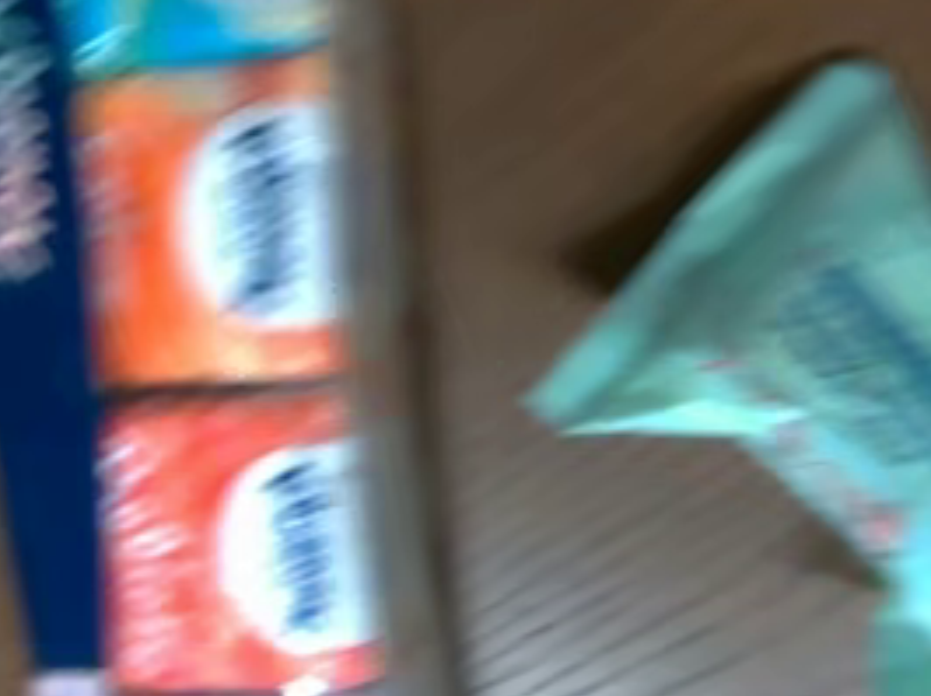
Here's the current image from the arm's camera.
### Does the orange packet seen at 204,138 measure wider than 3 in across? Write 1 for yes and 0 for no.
0

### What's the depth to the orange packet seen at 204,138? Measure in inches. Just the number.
7.2

